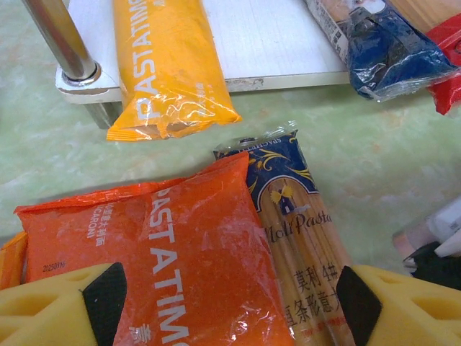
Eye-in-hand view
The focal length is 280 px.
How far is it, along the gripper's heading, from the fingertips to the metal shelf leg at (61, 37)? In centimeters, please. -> 14.4 centimeters.
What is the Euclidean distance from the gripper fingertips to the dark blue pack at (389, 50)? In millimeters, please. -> 208 millimeters.
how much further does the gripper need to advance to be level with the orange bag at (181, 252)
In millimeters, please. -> 58 millimeters.
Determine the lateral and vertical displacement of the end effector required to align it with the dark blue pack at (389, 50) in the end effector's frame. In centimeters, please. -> Right 11.6 centimeters / up 4.9 centimeters.
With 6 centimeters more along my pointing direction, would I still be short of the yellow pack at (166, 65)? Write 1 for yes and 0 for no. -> 1
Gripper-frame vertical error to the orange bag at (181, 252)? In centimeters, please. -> Down 5.4 centimeters.
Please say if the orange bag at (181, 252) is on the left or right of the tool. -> Left.
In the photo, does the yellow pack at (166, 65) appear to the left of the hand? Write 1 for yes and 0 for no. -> 1
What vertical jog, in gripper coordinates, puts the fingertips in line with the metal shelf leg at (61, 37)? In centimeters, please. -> Up 6.0 centimeters.
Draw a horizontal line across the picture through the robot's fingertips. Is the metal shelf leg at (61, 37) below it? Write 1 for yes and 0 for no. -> 0.
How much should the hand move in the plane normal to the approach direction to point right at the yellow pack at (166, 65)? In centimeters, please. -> Left 4.8 centimeters / up 4.2 centimeters.
